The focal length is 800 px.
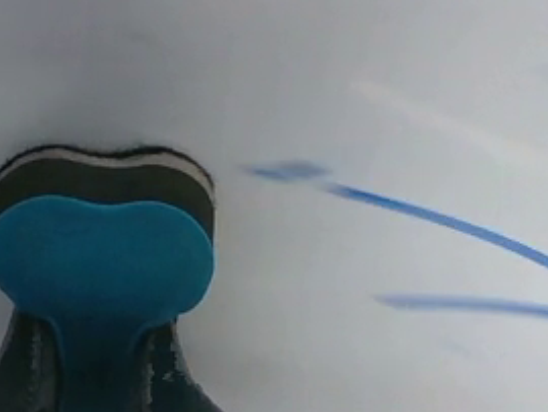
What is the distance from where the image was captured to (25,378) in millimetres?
102

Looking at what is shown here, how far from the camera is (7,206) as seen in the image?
0.373 ft

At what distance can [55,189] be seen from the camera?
0.115 metres

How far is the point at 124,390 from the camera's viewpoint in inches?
4.90

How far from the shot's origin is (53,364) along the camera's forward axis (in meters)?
0.112

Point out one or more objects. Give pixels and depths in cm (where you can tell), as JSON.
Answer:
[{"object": "whiteboard", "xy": [411, 41]}, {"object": "scribble", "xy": [477, 232]}, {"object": "eraser", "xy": [98, 256], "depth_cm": 11.6}]

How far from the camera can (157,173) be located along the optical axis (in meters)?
0.124

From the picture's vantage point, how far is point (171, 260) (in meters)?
0.119

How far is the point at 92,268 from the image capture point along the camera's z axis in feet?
0.383
